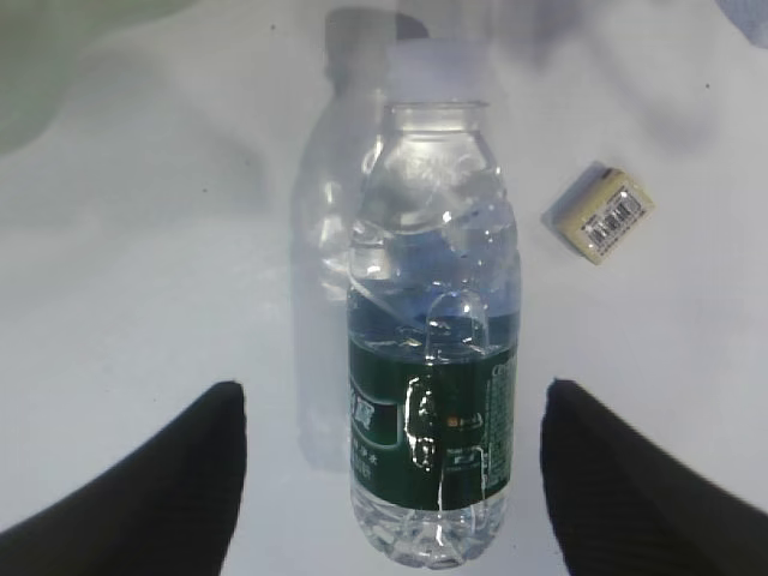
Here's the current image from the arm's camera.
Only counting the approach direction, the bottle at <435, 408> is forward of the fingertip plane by 2 in.
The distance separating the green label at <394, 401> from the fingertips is 3 in.
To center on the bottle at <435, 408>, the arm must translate right.
